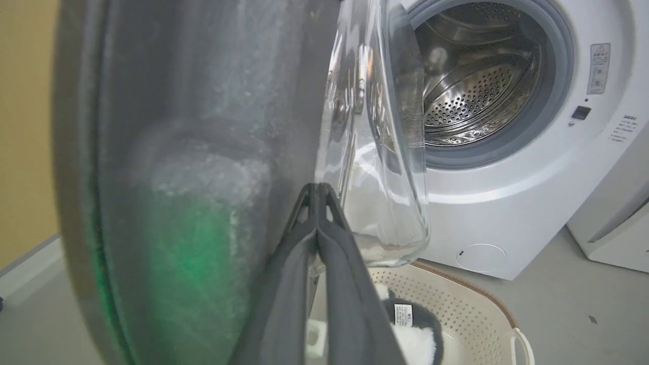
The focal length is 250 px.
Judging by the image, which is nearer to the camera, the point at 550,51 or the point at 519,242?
the point at 550,51

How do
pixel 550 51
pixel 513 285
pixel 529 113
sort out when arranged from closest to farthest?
1. pixel 550 51
2. pixel 529 113
3. pixel 513 285

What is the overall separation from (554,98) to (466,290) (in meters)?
0.395

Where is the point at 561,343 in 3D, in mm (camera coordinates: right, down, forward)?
(572, 394, 541)

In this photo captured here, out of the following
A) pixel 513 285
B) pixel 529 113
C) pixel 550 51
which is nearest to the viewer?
pixel 550 51

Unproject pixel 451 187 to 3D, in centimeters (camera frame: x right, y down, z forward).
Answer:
(29.5, 2.4, 55.4)

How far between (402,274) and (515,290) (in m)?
0.382

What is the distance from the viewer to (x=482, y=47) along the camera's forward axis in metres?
0.675

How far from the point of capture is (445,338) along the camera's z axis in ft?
1.765

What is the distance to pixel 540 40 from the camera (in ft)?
1.255

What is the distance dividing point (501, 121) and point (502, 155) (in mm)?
75

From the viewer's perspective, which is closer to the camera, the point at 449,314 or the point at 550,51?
the point at 550,51

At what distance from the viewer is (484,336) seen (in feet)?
1.574

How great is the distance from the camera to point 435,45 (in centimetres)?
72.4

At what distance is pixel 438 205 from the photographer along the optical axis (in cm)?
57.0

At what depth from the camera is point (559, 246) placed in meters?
0.785

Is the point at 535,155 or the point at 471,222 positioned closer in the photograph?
the point at 535,155

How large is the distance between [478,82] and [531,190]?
1.287ft

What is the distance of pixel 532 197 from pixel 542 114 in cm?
17.5

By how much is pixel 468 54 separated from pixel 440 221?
1.639ft

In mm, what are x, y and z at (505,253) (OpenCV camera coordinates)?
(457, 188, 595)

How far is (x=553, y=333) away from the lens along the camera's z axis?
1.839 feet

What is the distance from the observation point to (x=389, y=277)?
22.05 inches
